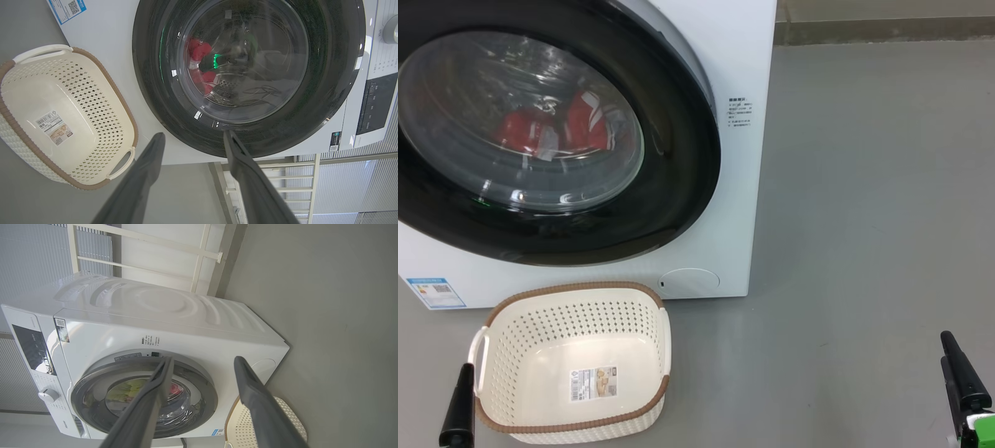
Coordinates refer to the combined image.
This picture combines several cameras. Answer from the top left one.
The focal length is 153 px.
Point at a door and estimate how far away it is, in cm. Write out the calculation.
Pixel: (326, 93)
Edge pixels: (137, 78), (355, 78)
Span in the image = 355 - 137 = 218 px
Actual span ~ 45.3 cm
Depth = focal length * actual span / span in the image = 153 * 45.3 / 218 = 31.8 cm
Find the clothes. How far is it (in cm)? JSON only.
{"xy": [201, 51], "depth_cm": 43.8}
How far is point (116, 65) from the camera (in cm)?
40.9
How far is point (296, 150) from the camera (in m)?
0.41
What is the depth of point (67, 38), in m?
0.40
